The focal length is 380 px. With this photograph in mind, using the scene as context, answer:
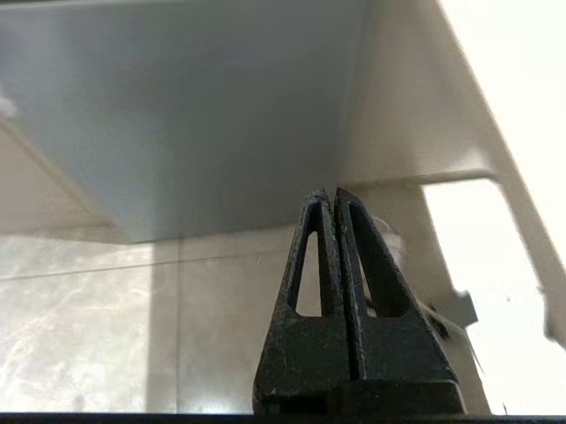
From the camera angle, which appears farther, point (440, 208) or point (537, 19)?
point (440, 208)

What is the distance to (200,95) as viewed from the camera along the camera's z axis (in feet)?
2.226

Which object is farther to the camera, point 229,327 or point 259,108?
point 229,327

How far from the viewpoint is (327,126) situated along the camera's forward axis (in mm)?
792

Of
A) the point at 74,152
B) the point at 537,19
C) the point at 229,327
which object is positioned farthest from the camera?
the point at 229,327

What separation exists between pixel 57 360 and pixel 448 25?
1192mm

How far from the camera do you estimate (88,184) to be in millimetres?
880

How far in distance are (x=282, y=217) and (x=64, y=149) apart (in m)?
0.582

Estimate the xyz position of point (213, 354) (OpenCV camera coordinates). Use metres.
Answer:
(-0.187, 0.388, 1.045)

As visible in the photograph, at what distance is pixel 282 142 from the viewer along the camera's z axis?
2.699 feet

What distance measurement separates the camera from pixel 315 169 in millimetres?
927

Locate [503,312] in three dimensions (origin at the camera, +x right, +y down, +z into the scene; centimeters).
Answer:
(63.6, 29.1, 106.1)

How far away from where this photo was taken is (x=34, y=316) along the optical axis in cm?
111.1

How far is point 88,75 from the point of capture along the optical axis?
24.27 inches

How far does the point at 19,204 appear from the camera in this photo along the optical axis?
108.0 cm

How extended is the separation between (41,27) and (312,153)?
0.535 m

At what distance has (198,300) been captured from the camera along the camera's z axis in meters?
1.118

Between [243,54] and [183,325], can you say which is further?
[183,325]

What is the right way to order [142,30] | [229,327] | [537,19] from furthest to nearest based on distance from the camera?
[229,327] → [142,30] → [537,19]

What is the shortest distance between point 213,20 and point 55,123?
0.364 m

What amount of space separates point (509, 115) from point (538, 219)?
0.304ft

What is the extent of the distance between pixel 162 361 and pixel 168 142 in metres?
0.617

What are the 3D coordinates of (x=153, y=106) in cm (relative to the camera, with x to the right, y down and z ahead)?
(-23.0, -18.8, 69.1)
